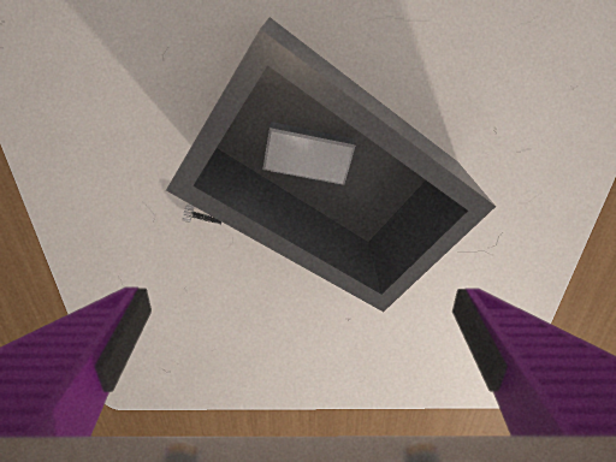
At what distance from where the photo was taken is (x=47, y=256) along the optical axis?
9.36 inches

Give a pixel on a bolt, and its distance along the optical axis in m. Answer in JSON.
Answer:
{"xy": [197, 215], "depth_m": 0.218}

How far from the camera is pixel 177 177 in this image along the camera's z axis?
0.16 m

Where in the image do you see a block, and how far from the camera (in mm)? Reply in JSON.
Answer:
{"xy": [308, 153], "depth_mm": 191}

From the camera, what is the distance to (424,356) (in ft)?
0.94

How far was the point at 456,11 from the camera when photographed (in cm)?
17.4

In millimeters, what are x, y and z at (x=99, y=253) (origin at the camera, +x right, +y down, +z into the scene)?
(-121, 13, 237)

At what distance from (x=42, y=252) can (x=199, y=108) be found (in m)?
0.13

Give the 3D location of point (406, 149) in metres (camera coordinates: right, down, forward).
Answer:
(0.037, -0.031, 0.156)

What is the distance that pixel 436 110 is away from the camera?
19.6 cm

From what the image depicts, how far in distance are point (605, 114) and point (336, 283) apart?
154 millimetres

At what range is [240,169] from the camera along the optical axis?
200mm

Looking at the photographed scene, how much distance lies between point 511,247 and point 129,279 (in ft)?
0.75

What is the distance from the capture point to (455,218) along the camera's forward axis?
6.89 inches

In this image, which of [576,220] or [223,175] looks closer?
[223,175]

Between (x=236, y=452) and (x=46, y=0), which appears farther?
(x=46, y=0)

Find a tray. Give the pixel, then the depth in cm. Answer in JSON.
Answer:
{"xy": [319, 218], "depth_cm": 21.5}

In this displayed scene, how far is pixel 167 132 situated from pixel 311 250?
3.61 inches

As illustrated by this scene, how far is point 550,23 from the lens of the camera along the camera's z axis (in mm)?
177

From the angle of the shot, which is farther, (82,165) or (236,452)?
(82,165)
